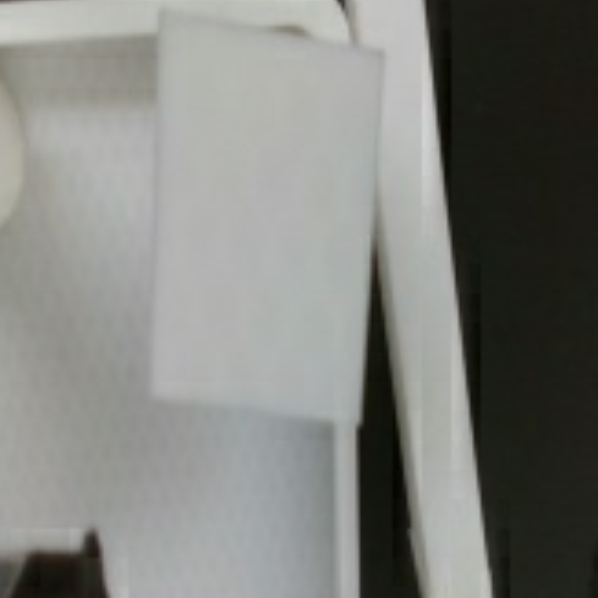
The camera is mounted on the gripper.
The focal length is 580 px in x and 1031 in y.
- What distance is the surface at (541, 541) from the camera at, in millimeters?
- 230mm
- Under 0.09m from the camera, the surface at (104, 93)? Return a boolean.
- False
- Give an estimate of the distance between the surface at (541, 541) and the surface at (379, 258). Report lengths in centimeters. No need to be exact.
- 10cm
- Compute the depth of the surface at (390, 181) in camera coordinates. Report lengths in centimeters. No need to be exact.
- 18cm
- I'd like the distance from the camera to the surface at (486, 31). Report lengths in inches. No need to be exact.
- 8in
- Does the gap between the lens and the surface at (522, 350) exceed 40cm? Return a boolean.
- False
